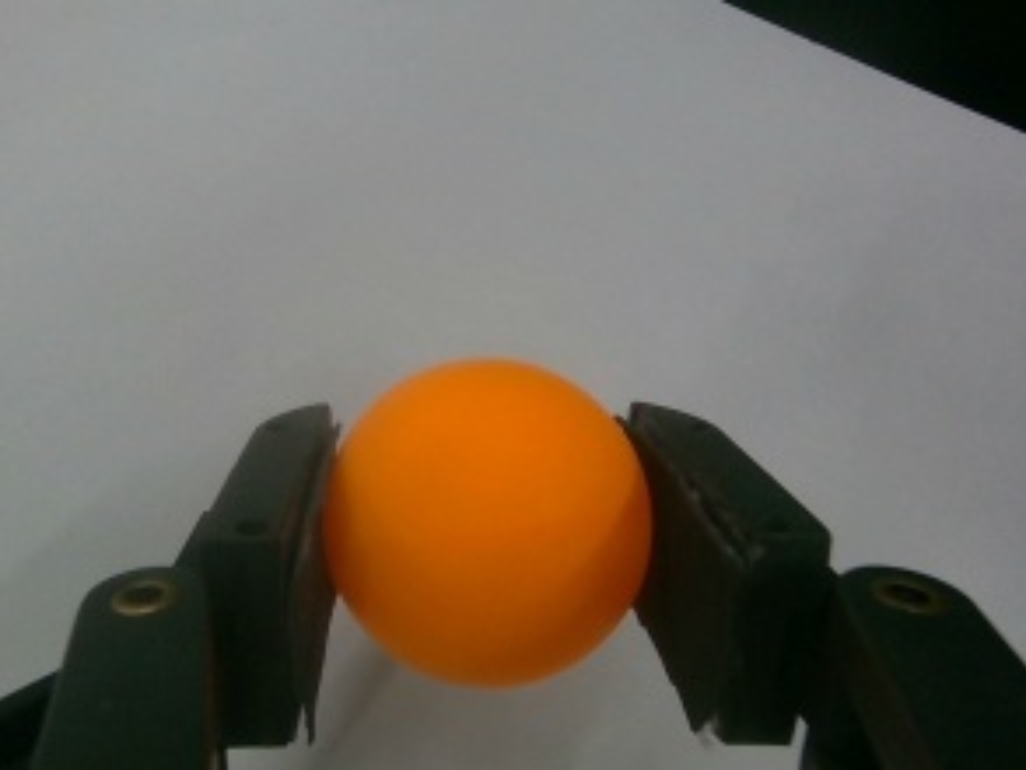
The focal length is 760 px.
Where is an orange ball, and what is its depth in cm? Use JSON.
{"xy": [484, 502], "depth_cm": 6.8}
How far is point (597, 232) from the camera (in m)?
0.209
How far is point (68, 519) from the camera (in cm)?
14.0
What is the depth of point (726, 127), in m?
0.250
